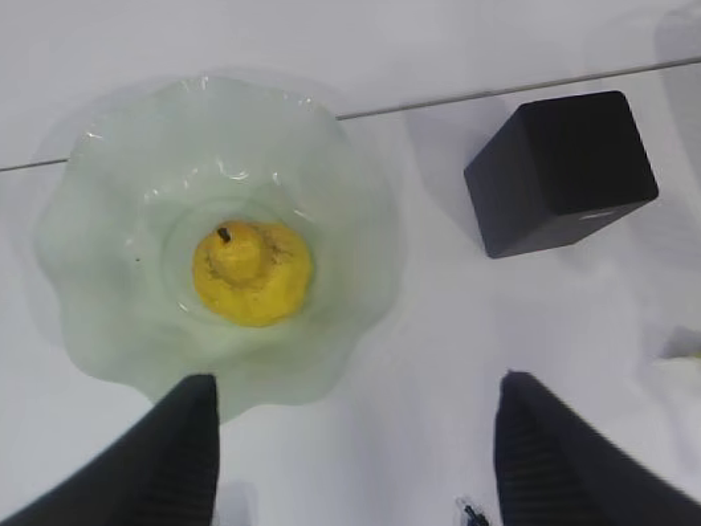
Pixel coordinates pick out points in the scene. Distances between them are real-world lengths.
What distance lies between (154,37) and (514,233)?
299mm

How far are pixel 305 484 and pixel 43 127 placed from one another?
30.0 cm

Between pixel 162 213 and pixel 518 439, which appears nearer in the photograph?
pixel 518 439

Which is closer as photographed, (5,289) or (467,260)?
(5,289)

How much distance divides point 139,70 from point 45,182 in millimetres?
106

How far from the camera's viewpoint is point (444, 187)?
0.490m

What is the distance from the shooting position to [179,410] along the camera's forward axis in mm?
101

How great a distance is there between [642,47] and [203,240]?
0.406m

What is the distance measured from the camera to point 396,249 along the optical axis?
1.549 ft

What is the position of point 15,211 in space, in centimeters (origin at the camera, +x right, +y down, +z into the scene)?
(-22.3, -3.4, 43.4)

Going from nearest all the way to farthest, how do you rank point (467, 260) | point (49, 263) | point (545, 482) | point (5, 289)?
1. point (545, 482)
2. point (49, 263)
3. point (5, 289)
4. point (467, 260)

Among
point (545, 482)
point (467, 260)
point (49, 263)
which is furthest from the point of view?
point (467, 260)

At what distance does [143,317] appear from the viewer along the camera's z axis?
422 mm

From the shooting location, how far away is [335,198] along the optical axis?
1.463 feet

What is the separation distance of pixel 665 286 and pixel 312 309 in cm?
27.1

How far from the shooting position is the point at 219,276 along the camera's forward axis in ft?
1.254

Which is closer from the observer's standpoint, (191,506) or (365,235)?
(191,506)

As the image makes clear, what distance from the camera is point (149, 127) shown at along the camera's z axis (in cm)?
42.0

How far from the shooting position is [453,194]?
1.608 ft

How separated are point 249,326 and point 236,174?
10.8cm

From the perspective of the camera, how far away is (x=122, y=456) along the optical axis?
0.088 m

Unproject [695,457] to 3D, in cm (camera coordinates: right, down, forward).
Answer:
(24.2, 13.7, 46.8)

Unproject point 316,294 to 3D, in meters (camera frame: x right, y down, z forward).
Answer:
(-0.024, 0.022, 0.445)
